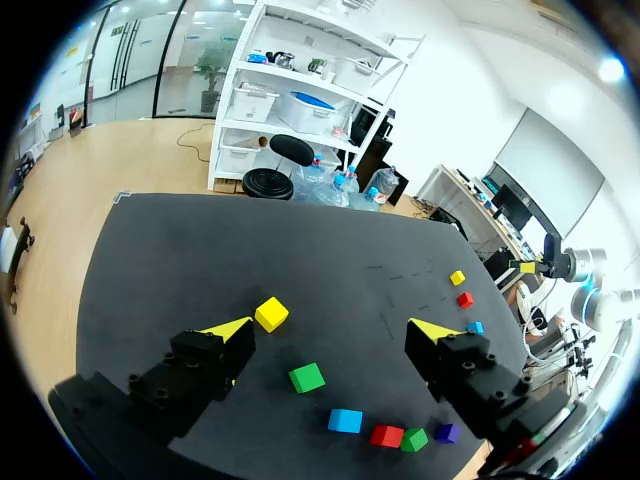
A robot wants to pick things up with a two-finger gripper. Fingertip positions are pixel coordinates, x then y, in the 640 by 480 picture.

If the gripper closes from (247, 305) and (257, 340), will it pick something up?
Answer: No

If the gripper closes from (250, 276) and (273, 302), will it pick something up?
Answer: No

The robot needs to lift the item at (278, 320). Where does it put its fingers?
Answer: [[256, 304], [284, 332]]

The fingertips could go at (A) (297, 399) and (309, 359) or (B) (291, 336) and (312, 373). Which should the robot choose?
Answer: A

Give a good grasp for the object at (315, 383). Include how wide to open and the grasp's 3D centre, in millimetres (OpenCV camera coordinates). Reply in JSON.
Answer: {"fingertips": [[284, 386], [321, 372]], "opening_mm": 53, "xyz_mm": [-32, 167, 221]}

